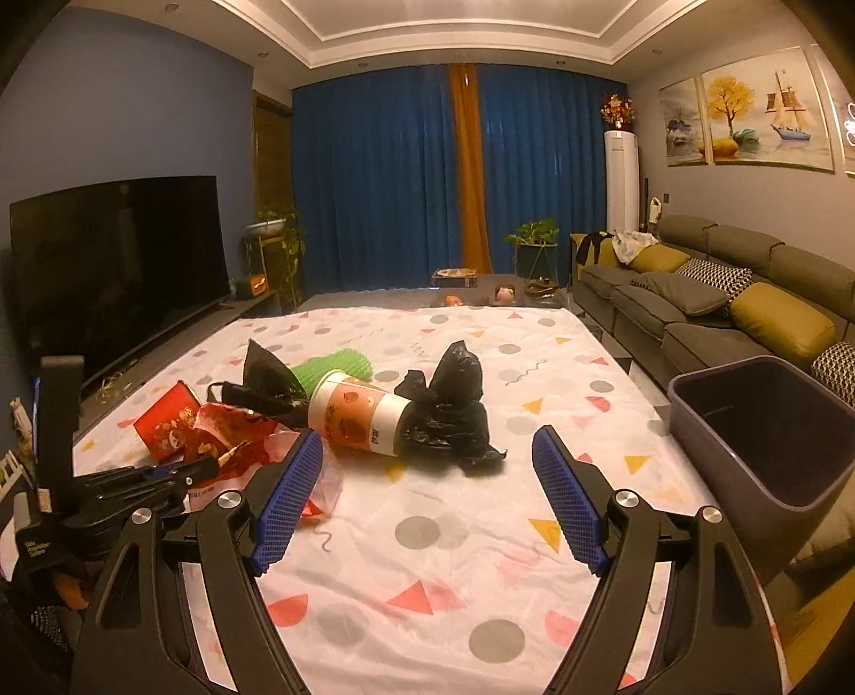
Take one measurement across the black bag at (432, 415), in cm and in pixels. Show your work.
Real size ≈ 7.1 cm
Opposite edges: (402, 425), (480, 402)
Size in the image = √((480 − 402)² + (425 − 402)²) = 81 px
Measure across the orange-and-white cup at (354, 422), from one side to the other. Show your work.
Real size ≈ 5.9 cm
Opposite edges: (347, 446), (366, 383)
Size in the image = √((366 − 347)² + (446 − 383)²) = 66 px
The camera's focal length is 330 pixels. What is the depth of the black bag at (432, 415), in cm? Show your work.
Distance from the camera = focal length × real size ÷ size in the image = 330 × 7.1 ÷ 81 = 28.9 cm
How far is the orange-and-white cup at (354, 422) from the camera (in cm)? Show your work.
Distance from the camera = focal length × real size ÷ size in the image = 330 × 5.9 ÷ 66 = 29.5 cm
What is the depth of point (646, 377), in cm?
148.8
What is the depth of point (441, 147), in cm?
279.4
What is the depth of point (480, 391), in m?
0.30
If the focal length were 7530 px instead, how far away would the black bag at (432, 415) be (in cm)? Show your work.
Distance from the camera = focal length × real size ÷ size in the image = 7530 × 7.1 ÷ 81 = 660.0 cm
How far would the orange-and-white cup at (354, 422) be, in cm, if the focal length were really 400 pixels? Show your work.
Distance from the camera = focal length × real size ÷ size in the image = 400 × 5.9 ÷ 66 = 35.8 cm
